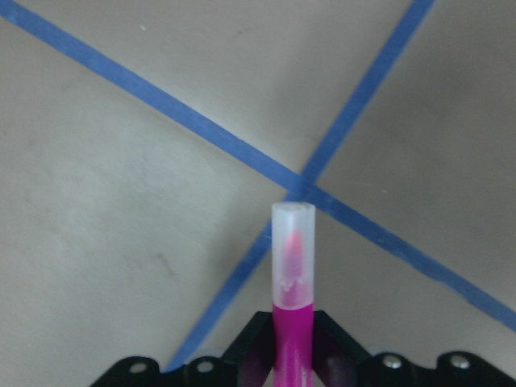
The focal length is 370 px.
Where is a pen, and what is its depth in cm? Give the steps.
Pixel: (293, 217)
Opposite edges: (272, 294), (313, 294)
Size in the image = 313 - 272 = 41 px
Actual size: about 1.5 cm
Depth = focal length * actual size / size in the image = 370 * 1.5 / 41 = 13.5 cm
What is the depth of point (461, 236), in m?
0.212
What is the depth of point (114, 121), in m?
0.195
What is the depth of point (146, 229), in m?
0.206
